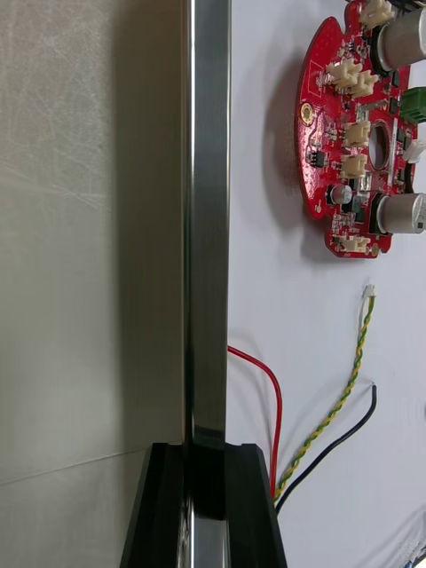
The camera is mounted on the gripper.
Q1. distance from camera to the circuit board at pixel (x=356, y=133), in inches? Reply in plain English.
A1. Roughly 5.7 inches.

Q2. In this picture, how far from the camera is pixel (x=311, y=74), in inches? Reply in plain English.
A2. Maybe 5.2 inches.

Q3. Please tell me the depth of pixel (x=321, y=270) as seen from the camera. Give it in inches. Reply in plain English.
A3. Estimated at 6.6 inches.

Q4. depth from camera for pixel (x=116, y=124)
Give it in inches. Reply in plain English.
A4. Maybe 4.4 inches.

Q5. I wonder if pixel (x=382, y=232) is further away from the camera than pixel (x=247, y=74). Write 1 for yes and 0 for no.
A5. 1

